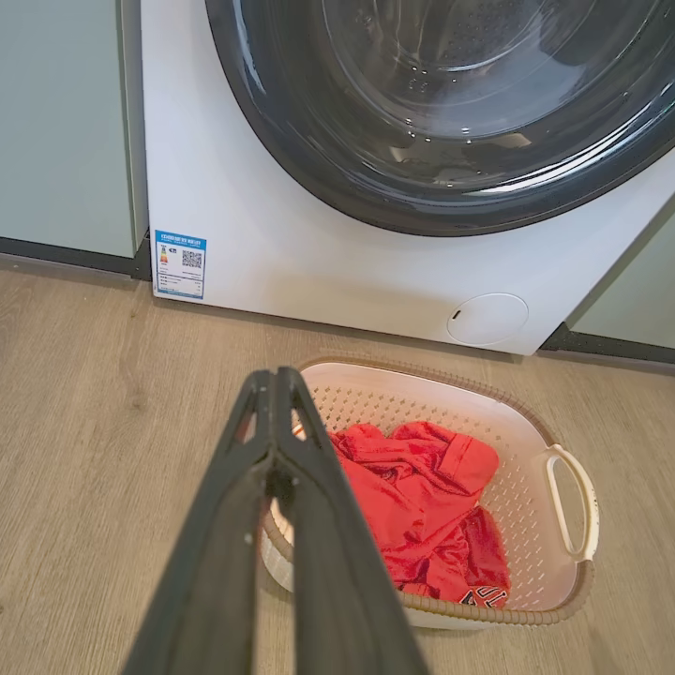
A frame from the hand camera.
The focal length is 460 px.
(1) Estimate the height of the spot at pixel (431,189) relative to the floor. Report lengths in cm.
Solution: The spot at pixel (431,189) is 29.3 centimetres above the floor.
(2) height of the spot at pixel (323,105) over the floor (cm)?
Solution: Measured up from the floor, the spot at pixel (323,105) is at 35.0 centimetres.
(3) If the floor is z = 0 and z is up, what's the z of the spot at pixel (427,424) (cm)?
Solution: Relative to the floor, the height of the spot at pixel (427,424) is 8.8 centimetres.
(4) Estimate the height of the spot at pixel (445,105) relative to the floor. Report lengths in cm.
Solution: Relative to the floor, the height of the spot at pixel (445,105) is 36.7 centimetres.
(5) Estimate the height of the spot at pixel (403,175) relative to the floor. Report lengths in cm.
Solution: The spot at pixel (403,175) is 30.0 centimetres above the floor.
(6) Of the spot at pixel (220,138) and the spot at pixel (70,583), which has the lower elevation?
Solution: Of the spot at pixel (220,138) and the spot at pixel (70,583), the spot at pixel (70,583) is lower.
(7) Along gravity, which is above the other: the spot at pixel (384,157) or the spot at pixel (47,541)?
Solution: Of the spot at pixel (384,157) and the spot at pixel (47,541), the spot at pixel (384,157) is higher.
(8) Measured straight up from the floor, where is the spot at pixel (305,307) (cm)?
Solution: Relative to the floor, the height of the spot at pixel (305,307) is 6.3 centimetres.
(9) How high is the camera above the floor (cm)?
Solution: The camera is 51.7 centimetres above the floor.
